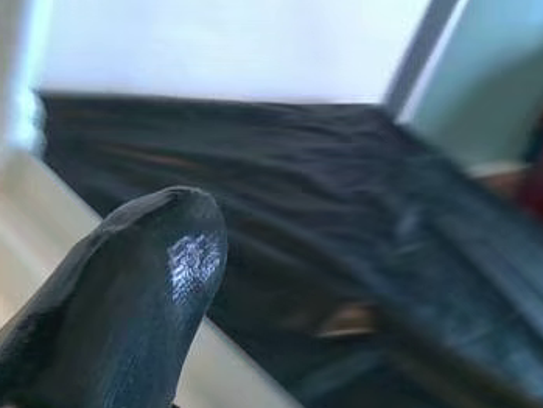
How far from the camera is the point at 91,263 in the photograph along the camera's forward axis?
0.074 meters

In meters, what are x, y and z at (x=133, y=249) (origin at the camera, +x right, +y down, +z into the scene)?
(-0.016, 0.005, 0.077)

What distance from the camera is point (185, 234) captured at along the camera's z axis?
90 mm

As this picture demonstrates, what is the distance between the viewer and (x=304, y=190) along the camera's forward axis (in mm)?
791

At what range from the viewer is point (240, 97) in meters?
0.873

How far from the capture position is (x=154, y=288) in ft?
0.256

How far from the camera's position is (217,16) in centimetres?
78.3

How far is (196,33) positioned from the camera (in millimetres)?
781

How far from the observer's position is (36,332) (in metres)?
0.066

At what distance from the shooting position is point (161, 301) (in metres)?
0.080
